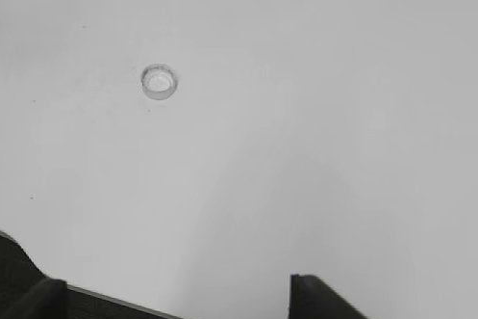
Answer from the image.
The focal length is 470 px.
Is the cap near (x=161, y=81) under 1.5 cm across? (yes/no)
No.

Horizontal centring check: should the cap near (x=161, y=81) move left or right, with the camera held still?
right

